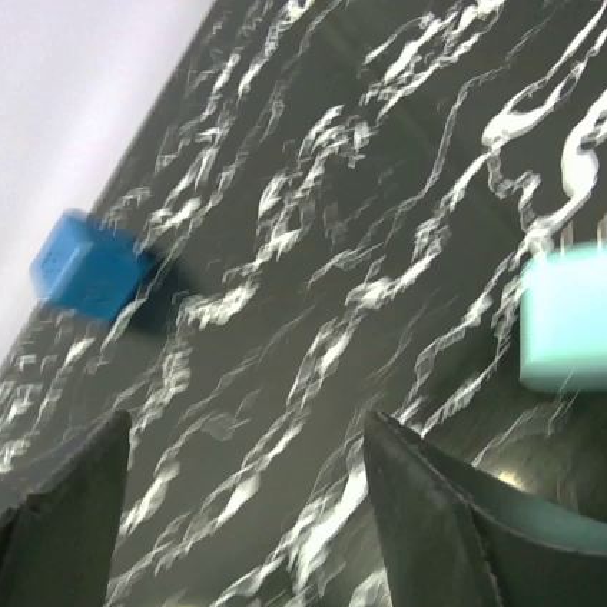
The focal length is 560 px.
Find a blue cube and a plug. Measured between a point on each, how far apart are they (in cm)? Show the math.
Blue cube: at (86, 266), depth ≈ 42.2 cm
Plug: at (590, 334), depth ≈ 19.6 cm
Difference across the image ≈ 25.0 cm
Depth difference = 42.2 − 19.6 = 22.6 cm
Distance = √(difference across the image² + depth difference²) = √(25.0² + 22.6²) = 33.7 cm
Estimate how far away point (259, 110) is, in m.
0.41
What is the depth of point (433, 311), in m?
0.27
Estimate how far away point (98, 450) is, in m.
0.12
